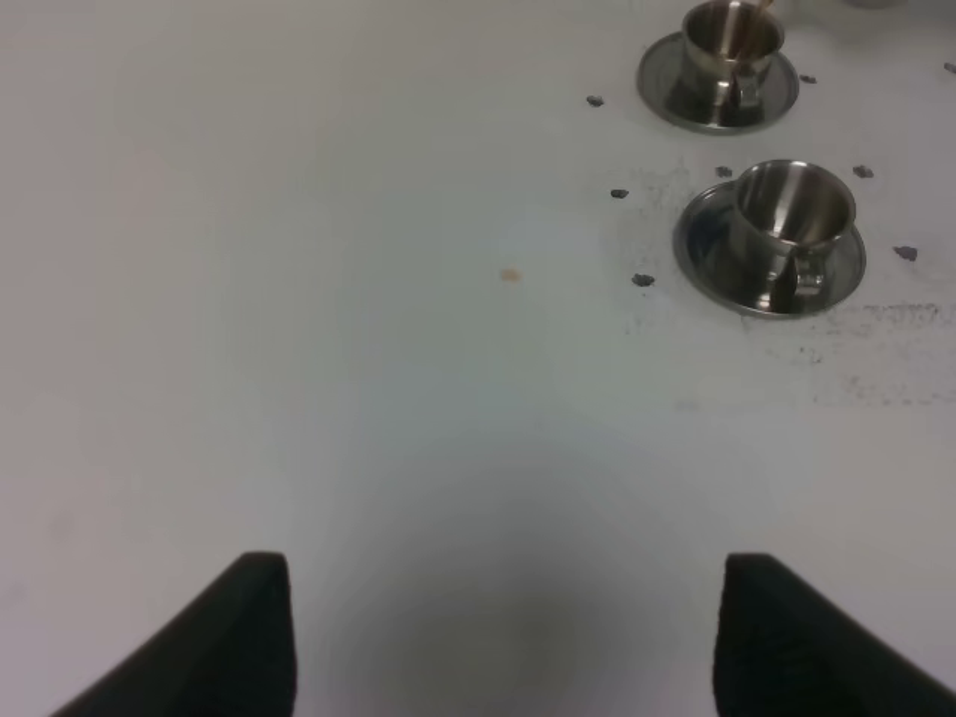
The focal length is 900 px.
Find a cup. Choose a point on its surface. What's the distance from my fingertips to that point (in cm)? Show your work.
Where the fingertips would meet: pixel (511, 585), depth ≈ 12.4 cm
Cup: pixel (795, 209), depth ≈ 46.1 cm
Forward = object depth - fingertip depth = 46.1 - 12.4 = 33.7 cm
Right of the fingertips ≈ 15.3 cm
Down from the fingertips ≈ -10.8 cm
Total distance = √(forward² + right² + down²) = √(33.7² + 15.3² + (-10.8)²) = 38.6 cm
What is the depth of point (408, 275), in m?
0.469
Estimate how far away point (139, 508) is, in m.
0.394
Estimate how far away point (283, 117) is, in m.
0.536
